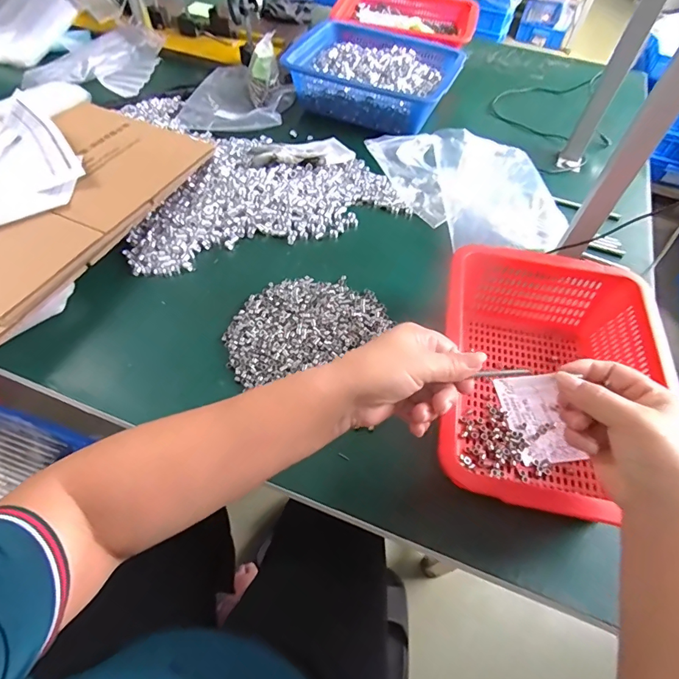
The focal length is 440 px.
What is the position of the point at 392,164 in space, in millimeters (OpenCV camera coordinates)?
(91, -299, 749)

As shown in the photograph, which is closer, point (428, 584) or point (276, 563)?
point (276, 563)

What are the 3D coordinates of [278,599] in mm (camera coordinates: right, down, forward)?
(-82, 348, 585)

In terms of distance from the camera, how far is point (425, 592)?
1.205 m

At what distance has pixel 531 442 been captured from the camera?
48.8 centimetres

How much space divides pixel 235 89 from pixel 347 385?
2.696ft

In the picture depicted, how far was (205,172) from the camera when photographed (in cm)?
71.9

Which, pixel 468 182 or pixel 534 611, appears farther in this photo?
pixel 534 611

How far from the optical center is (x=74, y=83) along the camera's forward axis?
817 millimetres

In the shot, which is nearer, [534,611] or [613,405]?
[613,405]

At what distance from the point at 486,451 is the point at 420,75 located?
730 millimetres

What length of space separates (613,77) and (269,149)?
589mm

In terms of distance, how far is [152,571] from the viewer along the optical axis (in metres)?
0.588

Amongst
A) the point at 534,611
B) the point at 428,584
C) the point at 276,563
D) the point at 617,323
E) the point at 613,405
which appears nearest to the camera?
the point at 613,405

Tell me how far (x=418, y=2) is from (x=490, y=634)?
1.548 metres

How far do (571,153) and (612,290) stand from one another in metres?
0.422

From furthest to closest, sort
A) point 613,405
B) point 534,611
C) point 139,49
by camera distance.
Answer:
point 534,611 → point 139,49 → point 613,405

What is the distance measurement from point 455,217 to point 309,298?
0.280 m

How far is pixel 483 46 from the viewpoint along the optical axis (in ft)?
3.523

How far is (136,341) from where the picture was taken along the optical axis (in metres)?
0.567

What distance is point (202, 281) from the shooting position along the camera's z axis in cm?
62.6

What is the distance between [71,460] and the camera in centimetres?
30.4

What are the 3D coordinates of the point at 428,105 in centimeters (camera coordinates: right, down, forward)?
(15.9, -41.9, 78.2)
